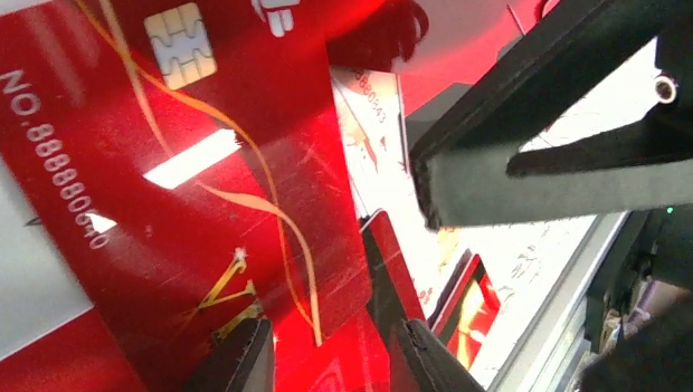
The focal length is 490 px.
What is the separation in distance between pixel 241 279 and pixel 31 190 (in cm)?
4.1

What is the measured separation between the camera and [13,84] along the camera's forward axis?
56mm

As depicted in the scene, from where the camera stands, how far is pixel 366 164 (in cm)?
11.1

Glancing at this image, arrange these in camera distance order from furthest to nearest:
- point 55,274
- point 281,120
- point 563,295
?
point 563,295 → point 281,120 → point 55,274

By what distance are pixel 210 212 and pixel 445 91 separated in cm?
7.1

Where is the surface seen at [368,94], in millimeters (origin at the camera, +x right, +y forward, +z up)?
(5, 103, 22)

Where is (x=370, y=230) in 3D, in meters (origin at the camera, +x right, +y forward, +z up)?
(0.006, 0.119, -0.008)

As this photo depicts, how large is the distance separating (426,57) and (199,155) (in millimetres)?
62

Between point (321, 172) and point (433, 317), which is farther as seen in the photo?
point (433, 317)

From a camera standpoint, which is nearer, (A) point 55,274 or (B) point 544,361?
(A) point 55,274

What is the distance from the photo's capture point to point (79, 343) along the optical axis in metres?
0.073

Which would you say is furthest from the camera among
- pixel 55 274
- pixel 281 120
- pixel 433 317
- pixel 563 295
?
pixel 563 295

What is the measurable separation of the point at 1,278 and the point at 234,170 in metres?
0.037

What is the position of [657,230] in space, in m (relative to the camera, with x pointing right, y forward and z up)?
(0.216, 0.344, -0.024)

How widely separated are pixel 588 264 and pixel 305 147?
0.258 metres

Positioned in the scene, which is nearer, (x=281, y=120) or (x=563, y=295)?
(x=281, y=120)

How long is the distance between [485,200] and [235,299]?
49 millimetres

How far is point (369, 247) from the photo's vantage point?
0.120 metres

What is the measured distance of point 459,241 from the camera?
0.527 feet

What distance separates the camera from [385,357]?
142 millimetres

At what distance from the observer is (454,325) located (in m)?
0.176

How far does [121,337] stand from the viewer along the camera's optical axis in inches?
3.04

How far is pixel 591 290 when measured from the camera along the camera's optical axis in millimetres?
314
